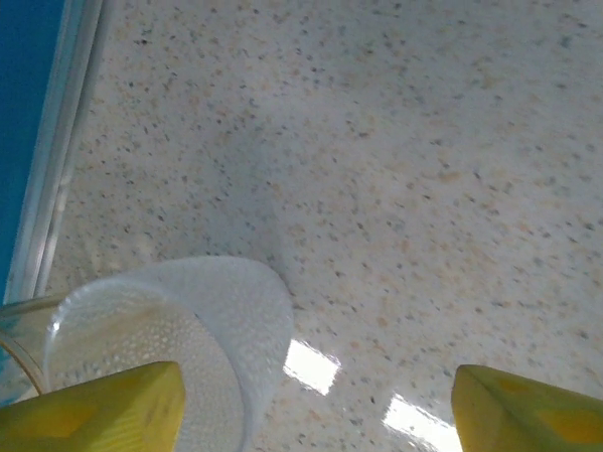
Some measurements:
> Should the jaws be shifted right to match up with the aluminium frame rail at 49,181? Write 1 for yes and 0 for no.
0
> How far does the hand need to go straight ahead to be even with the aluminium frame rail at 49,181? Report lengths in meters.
0.134 m
